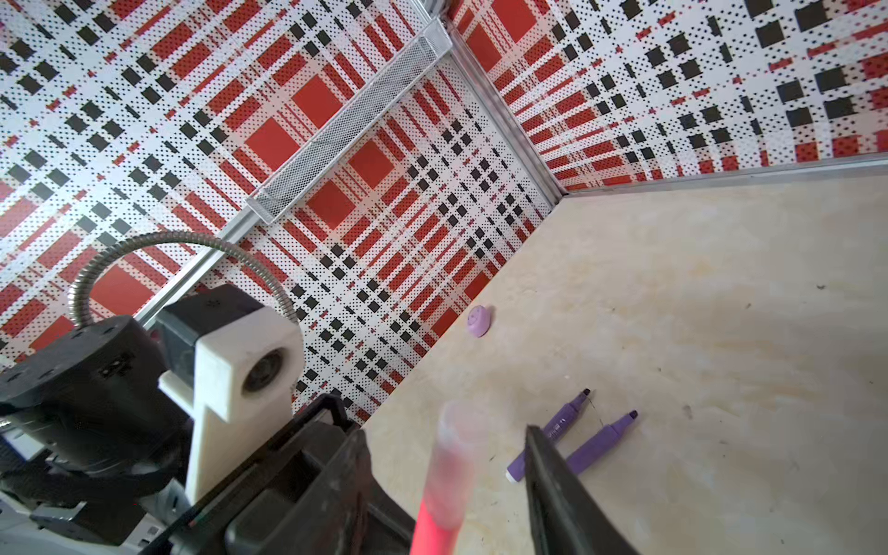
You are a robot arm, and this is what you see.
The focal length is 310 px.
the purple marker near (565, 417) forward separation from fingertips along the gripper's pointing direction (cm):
17.2
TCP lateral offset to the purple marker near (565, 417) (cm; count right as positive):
+12.5
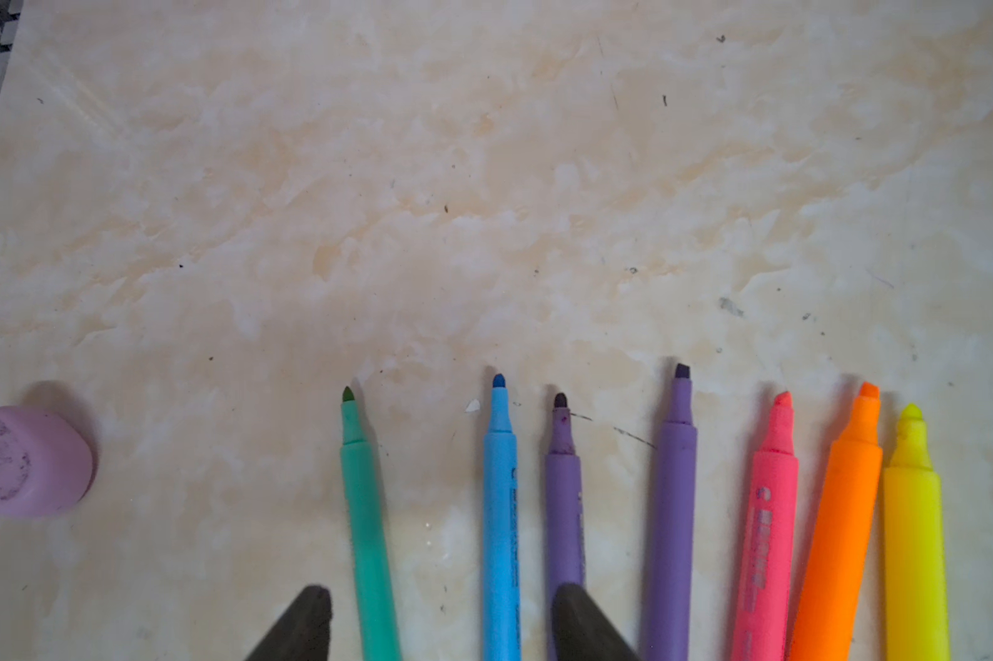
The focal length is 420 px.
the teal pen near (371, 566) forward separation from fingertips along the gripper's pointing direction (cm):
6.4
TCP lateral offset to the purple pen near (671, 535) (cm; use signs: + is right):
+9.3
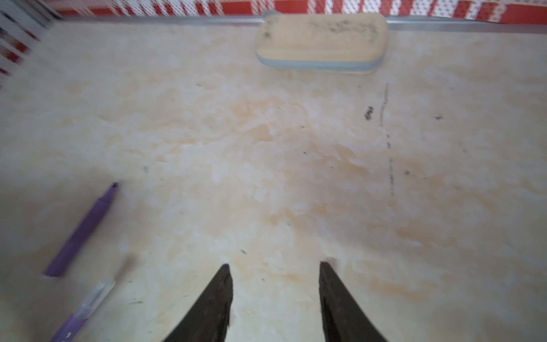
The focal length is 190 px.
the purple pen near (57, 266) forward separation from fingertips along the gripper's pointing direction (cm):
9.1
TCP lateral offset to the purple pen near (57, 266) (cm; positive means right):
-26.2
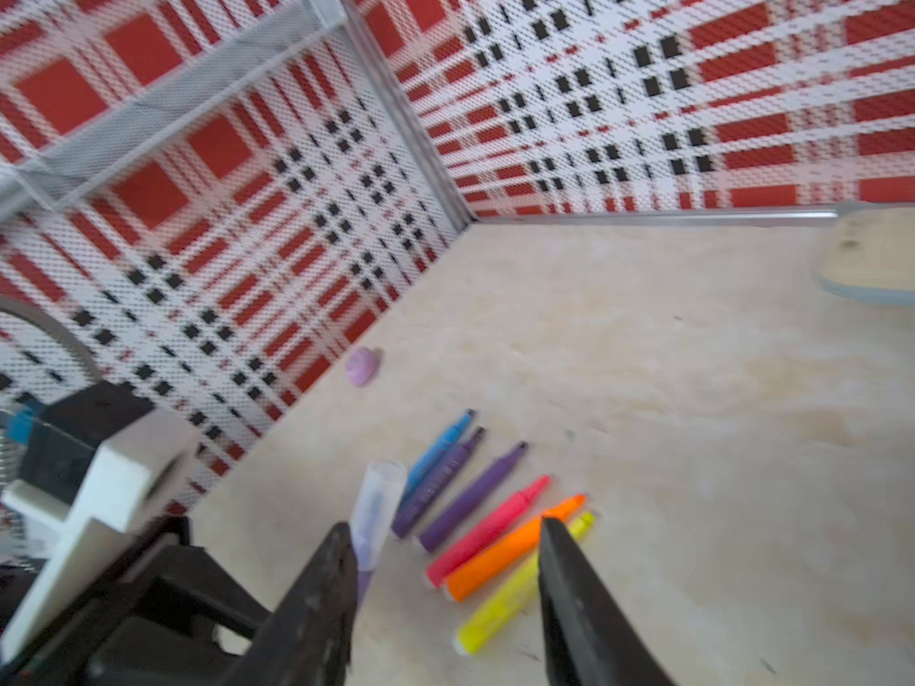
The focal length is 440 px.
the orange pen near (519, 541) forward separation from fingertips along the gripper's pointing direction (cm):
15.9
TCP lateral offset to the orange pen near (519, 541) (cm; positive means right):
+5.2
